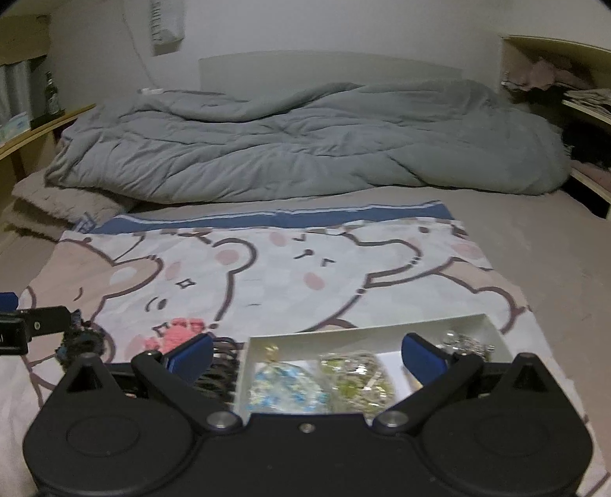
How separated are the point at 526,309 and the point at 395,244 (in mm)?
273

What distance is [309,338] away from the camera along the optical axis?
1.084 ft

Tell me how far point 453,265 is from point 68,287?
764 millimetres

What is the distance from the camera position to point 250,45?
38.29 inches

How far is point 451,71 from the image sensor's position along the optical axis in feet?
3.383

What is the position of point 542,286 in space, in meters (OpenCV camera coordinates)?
(0.474, 0.069, 0.437)

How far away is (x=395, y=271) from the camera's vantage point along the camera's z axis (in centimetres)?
48.0

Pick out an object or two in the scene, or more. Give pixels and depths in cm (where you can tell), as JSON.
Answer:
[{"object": "dark scrunchie", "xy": [82, 344], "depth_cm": 31.1}, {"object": "green packet", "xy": [358, 373], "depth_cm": 29.0}, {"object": "silver trinket", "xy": [464, 344], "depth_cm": 31.3}, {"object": "pink fluffy hair tie", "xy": [180, 332]}, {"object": "dark brown woven hair clip", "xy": [219, 367], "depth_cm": 30.1}, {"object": "blue-and-white packet", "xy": [286, 389], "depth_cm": 28.1}]

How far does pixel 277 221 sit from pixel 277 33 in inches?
34.69

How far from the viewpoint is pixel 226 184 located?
73.0cm

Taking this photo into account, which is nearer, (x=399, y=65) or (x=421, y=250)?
(x=421, y=250)

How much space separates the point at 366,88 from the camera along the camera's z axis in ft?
3.149

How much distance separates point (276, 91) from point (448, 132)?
675 millimetres

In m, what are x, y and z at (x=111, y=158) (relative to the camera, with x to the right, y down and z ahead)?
(-0.532, -0.254, 0.643)

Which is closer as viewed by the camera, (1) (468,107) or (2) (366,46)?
(1) (468,107)

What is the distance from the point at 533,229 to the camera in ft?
1.961

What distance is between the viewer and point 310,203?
0.721m

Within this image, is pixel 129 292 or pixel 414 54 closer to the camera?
pixel 129 292
